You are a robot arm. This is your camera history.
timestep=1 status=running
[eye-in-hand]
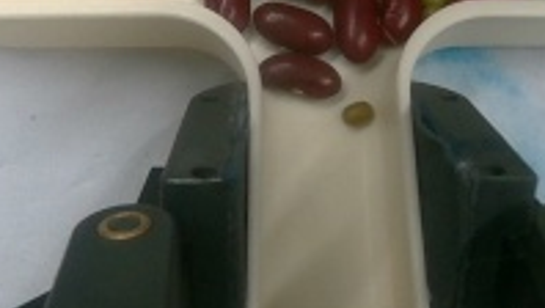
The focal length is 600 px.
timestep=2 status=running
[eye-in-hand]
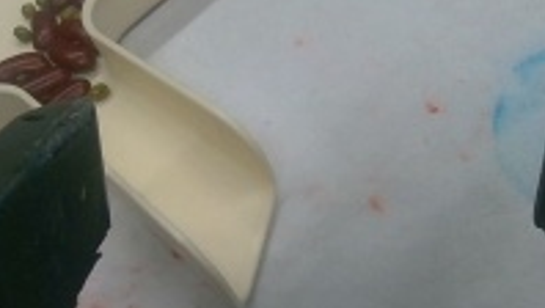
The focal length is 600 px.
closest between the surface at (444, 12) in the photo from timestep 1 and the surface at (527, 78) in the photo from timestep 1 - The surface at (444, 12) in the photo from timestep 1
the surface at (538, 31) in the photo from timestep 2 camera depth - 15.0 centimeters
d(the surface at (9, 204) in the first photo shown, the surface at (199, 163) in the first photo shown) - 6.0 centimeters
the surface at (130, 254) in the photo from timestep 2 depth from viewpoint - 13.8 centimeters
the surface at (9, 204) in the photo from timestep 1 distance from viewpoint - 10.8 centimeters
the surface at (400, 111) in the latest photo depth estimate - 14.5 centimeters
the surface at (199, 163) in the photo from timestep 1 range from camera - 6.3 centimeters
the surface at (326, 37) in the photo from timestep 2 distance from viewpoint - 16.2 centimeters
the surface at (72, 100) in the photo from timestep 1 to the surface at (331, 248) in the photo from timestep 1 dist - 5.6 centimeters
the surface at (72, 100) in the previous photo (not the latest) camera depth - 11.2 centimeters
